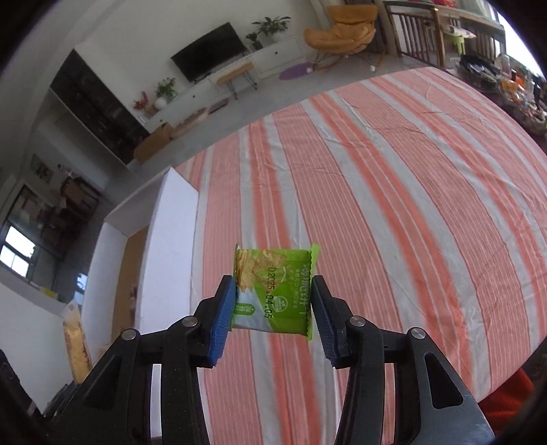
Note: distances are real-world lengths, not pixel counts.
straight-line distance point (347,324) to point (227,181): 16.4 inches
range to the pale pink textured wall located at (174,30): can't see any pale pink textured wall
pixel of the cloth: (392,205)
